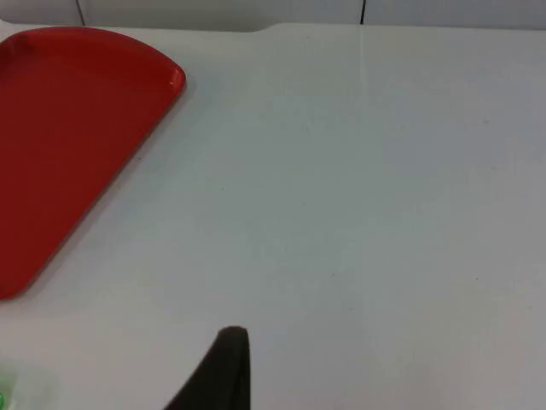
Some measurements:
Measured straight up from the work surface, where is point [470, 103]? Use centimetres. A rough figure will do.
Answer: 0 centimeters
